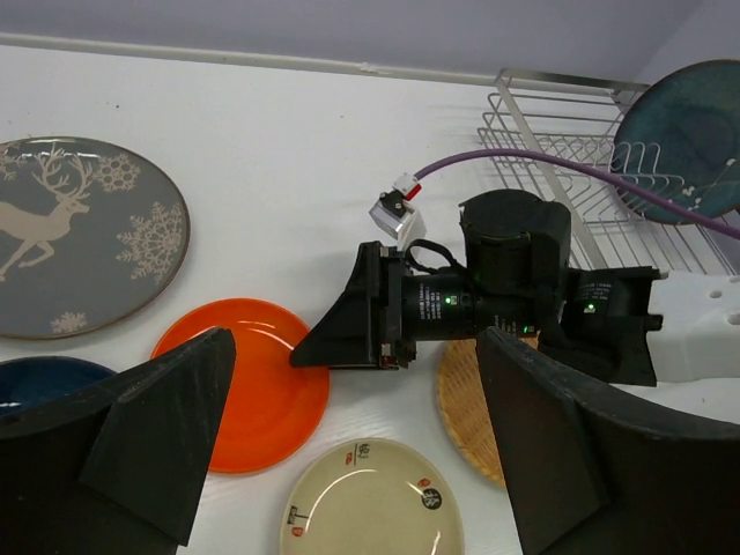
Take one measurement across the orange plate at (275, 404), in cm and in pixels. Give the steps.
Actual span ≈ 14.8 cm
Edge pixels: (210, 304), (288, 455)
Span in the image = √((288 - 210)² + (455 - 304)²) = 170 px
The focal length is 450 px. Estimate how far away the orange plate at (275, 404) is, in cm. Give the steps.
Depth = focal length × actual span / span in the image = 450 × 14.8 / 170 = 39.2 cm
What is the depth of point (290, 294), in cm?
45.0
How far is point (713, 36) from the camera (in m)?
0.755
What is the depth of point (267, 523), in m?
0.349
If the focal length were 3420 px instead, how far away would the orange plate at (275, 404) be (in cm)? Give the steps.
Depth = focal length × actual span / span in the image = 3420 × 14.8 / 170 = 297.7 cm
